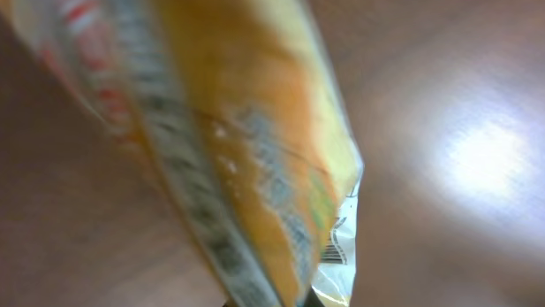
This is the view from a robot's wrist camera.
depth of the point at x=329, y=197: 7.5 inches
depth of the point at x=382, y=287: 7.9 inches
depth of the point at x=398, y=90: 7.2 inches
depth of the point at x=261, y=190: 7.4 inches
depth of the point at x=538, y=64: 7.2 inches
depth of the point at x=413, y=42: 7.0 inches
line length the point at x=538, y=64 to the point at x=261, y=190: 7.8 inches
distance between the point at x=382, y=287 and the point at x=398, y=90: 5.4 inches
